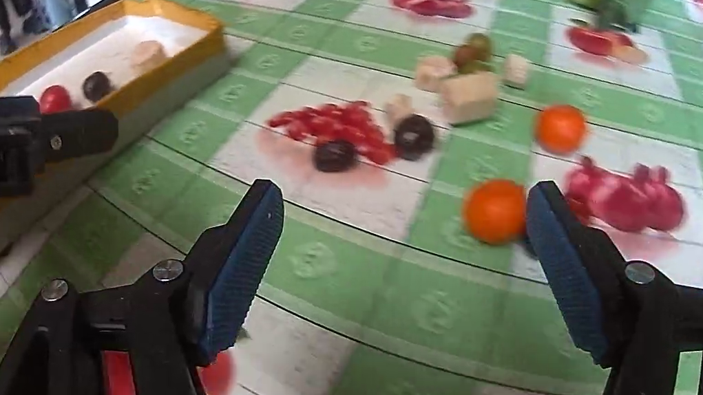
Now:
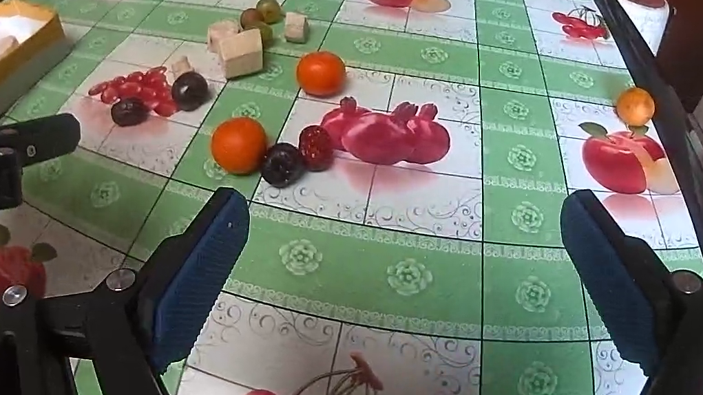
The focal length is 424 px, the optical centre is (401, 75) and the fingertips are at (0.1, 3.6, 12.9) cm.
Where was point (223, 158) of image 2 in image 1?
[482, 225]
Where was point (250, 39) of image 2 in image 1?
[486, 84]
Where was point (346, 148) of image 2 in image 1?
[595, 213]
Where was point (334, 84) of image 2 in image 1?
[576, 141]
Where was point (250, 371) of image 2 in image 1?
out of view
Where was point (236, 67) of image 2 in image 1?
[466, 113]
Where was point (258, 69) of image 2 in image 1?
[485, 116]
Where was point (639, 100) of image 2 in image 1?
out of view
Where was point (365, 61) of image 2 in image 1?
[591, 115]
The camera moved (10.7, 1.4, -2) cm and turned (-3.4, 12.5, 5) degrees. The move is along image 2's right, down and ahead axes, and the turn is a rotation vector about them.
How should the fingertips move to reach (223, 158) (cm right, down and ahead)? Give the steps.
Match in image 1: (482, 225)
Lens distortion: too large to triangulate
Estimated depth ≈ 22.8 cm
Right of the camera ≈ -10.4 cm
Down from the camera ≈ 4.8 cm
From the fingertips = (right, down, depth) − fingertips = (-10.4, 4.8, 22.8) − (0.1, 3.6, 12.9) = (-10.5, 1.2, 9.9) cm
Between the fingers? no
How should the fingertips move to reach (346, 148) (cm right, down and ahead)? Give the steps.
Match in image 1: (595, 213)
Lens distortion: too large to triangulate
Estimated depth ≈ 26.9 cm
Right of the camera = (x − centre x) × depth ÷ focal length = (346 − 401) × 26.9 ÷ 424 = -3.5 cm
Down from the camera = (y − centre y) × depth ÷ focal length = (148 − 75) × 26.9 ÷ 424 = 4.6 cm
From the fingertips = (right, down, depth) − fingertips = (-3.5, 4.6, 26.9) − (0.1, 3.6, 12.9) = (-3.6, 1.0, 14.0) cm
Between the fingers? no
